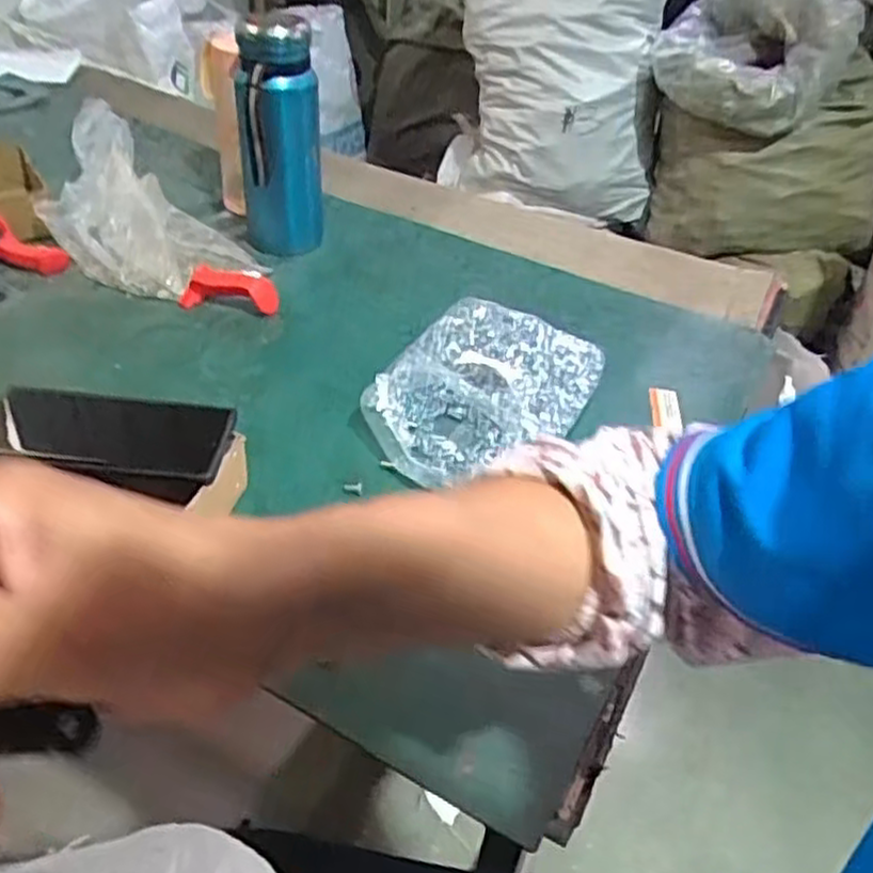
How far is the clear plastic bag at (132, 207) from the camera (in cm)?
74.7
